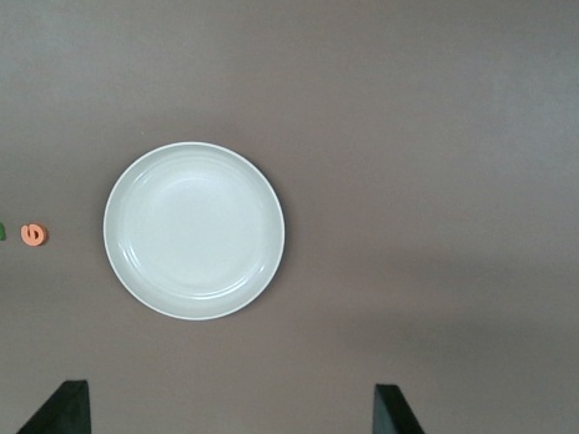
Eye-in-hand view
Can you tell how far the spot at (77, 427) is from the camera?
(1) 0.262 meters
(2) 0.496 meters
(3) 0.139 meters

3

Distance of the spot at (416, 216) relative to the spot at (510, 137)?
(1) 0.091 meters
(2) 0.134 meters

2

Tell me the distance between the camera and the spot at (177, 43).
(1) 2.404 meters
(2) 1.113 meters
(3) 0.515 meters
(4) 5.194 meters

3

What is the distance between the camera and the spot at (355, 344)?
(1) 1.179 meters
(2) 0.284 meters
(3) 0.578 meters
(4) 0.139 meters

3

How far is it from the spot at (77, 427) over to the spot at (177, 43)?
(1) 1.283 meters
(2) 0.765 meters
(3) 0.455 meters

3

